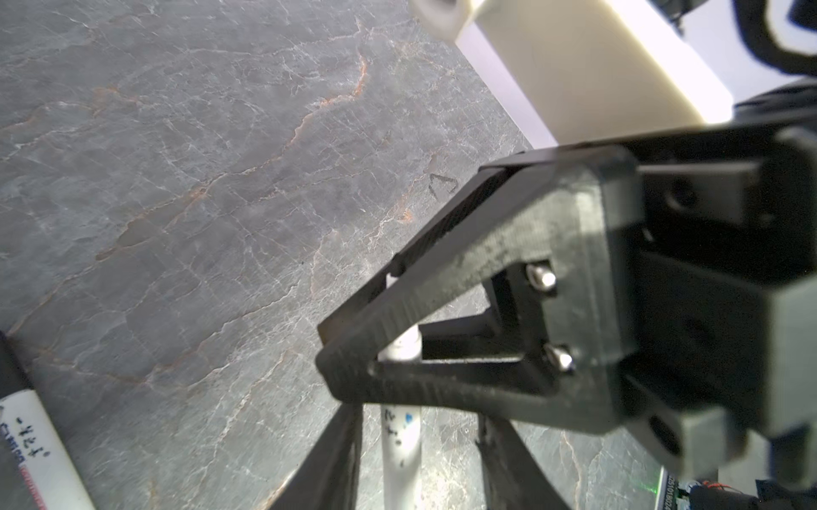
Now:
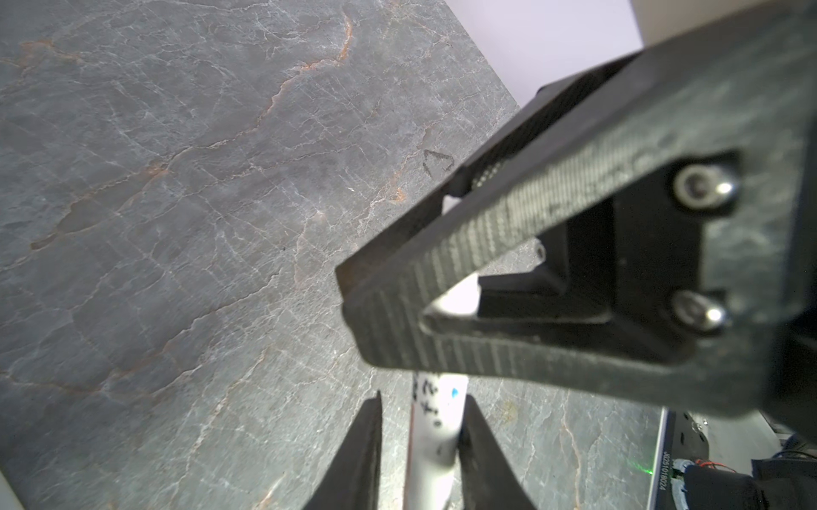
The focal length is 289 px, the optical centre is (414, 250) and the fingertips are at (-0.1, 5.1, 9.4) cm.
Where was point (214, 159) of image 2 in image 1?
[245, 183]
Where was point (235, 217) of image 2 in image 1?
[261, 234]
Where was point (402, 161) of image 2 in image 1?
[409, 184]
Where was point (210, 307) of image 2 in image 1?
[238, 312]
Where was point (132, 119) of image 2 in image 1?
[178, 150]
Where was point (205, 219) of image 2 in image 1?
[235, 236]
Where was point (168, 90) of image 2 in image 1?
[208, 126]
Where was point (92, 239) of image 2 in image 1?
[143, 252]
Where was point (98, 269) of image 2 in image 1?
[148, 278]
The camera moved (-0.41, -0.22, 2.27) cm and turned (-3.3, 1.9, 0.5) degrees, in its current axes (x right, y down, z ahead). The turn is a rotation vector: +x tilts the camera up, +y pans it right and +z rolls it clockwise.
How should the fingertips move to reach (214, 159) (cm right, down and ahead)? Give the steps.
In image 1: (245, 183)
Lens distortion: small
With the camera's turn undone = (245, 183) rotated by (3.3, -1.9, -0.5) degrees = (228, 165)
Disparity in x = 228 - 214 = 14 px
Pixels from centre = 228 - 414 = -186 px
Depth = (focal length × move right - pixels from centre × move ahead) / disparity = (289 × (-0.41) - (-186) × 2.27) / 14 = (-118.49 - (-422.22)) / 14 = 303.73 / 14 = 21.7 cm
Right of the camera ≈ -15.1 cm
Down from the camera ≈ -6.5 cm
Offset = (right, down, depth) - fingertips = (-15.1, -6.5, 21.7) - (-0.1, 5.1, 9.4) = (-15.0, -11.6, 12.3) cm
Between the fingers? no
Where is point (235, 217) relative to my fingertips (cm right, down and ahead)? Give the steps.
In image 1: (261, 234)
Lens distortion: small
With the camera's turn undone = (261, 234) rotated by (3.3, -1.9, -0.5) degrees = (248, 218)
Disparity in x = 248 - 235 = 13 px
Pixels from centre = 248 - 414 = -166 px
Depth = (focal length × move right - pixels from centre × move ahead) / disparity = (289 × (-0.41) - (-166) × 2.27) / 13 = (-118.49 - (-376.82)) / 13 = 258.33 / 13 = 19.9 cm
Right of the camera = (x - centre x) × depth / focal length = (235 - 414) × 19.9 / 289 = -12.3 cm
Down from the camera = (y - centre y) × depth / focal length = (217 - 250) × 19.9 / 289 = -2.3 cm
Offset = (right, down, depth) - fingertips = (-12.3, -2.3, 19.9) - (-0.1, 5.1, 9.4) = (-12.2, -7.4, 10.5) cm
Between the fingers? no
